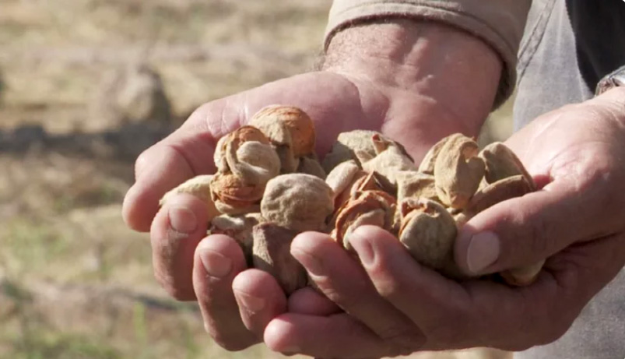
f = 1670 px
depth at the cracked shell seen at (429, 234): 68.5 centimeters
point (493, 48) distance to camera: 87.5 centimeters
point (472, 9) depth: 86.5 centimeters
greater camera distance (point (475, 118), point (370, 289)): Point (475, 118)
the cracked shell seen at (429, 234)–point (472, 9) distance: 21.5 centimeters
point-to-point distance point (370, 289)–point (475, 118): 21.7 centimeters
